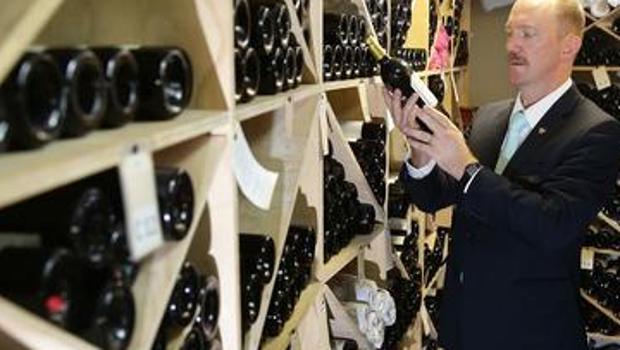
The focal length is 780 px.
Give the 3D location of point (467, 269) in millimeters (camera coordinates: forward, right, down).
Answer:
(2291, 463, 279)

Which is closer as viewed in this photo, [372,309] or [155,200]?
[155,200]

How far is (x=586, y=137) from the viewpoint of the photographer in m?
2.10

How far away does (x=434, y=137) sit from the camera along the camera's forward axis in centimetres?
210

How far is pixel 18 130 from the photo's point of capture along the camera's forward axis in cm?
86

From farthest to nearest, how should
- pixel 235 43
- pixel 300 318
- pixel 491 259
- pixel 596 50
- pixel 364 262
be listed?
pixel 596 50, pixel 364 262, pixel 491 259, pixel 300 318, pixel 235 43

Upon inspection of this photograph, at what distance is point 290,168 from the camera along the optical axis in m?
1.85

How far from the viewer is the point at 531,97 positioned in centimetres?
228

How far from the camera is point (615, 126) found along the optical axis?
213cm

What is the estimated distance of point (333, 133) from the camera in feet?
7.40

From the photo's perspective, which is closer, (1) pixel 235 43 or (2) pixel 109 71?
(2) pixel 109 71

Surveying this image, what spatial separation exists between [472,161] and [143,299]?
1162 millimetres

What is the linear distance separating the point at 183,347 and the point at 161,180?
12.0 inches

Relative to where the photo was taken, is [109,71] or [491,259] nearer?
[109,71]

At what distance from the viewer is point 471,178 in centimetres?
201

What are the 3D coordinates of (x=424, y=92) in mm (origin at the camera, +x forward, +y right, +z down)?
(2218, 322, -231)

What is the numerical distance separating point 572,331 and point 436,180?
1.93 ft

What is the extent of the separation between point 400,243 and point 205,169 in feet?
6.23

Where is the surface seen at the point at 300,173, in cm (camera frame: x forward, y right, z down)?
(183, -2, 0)

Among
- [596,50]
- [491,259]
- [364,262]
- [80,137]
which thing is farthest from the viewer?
[596,50]

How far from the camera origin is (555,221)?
6.52 ft

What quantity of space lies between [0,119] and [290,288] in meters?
1.08

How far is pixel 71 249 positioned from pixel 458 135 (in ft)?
4.35
